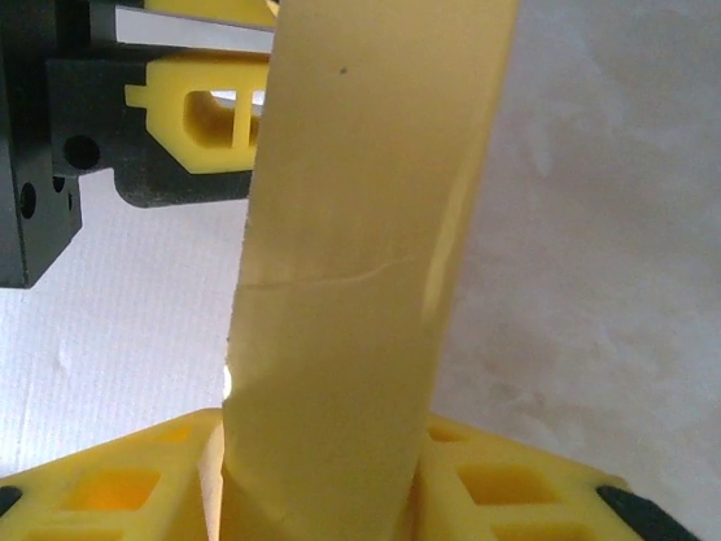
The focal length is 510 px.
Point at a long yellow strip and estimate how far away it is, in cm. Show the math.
Pixel: (390, 53)
Endpoints: (246, 242), (456, 276)
Apparent size = sqrt((456 - 246)**2 + (276 - 242)**2) = 213 px
True size ~ 2.7 cm
Depth = focal length * true size / apparent size = 510 * 2.7 / 213 = 6.5 cm
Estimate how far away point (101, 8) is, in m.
0.122
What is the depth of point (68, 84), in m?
0.089
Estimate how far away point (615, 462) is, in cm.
17.3
